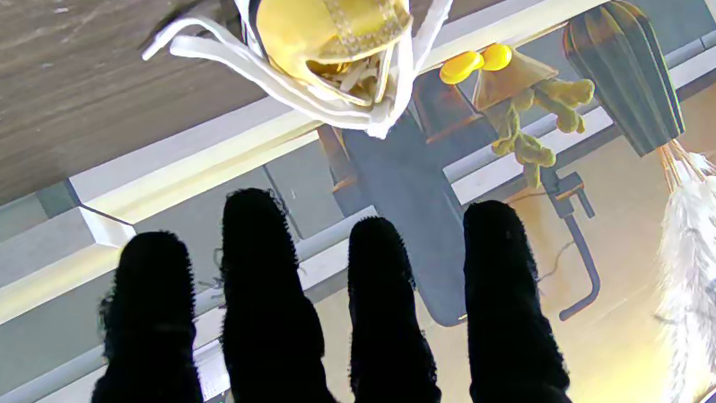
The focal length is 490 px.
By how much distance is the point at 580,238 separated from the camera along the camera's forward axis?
20.88 inches

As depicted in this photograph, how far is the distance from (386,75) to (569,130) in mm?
382

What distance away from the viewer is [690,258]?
0.555 m

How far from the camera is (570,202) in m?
0.532

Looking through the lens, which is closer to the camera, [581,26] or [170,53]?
[170,53]

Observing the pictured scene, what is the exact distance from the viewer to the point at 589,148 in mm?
541

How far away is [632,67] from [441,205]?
282mm

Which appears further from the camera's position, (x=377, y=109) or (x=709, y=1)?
(x=709, y=1)

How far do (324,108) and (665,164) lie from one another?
0.493 m

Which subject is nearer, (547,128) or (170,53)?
(170,53)

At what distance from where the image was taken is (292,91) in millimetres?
224

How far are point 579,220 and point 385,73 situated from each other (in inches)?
15.45

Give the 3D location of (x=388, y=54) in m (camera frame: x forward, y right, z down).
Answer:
(0.217, 0.013, -0.065)

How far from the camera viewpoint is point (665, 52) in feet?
1.859

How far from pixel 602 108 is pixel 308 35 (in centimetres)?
47.4

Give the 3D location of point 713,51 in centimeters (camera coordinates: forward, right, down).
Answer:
(57.8, 42.5, -17.9)

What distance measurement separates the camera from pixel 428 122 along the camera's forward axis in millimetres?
507

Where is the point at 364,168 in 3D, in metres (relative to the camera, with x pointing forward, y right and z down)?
(0.488, 0.007, -0.033)

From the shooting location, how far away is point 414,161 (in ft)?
1.640

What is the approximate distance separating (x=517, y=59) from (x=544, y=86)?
0.138ft

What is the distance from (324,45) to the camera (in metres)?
0.179
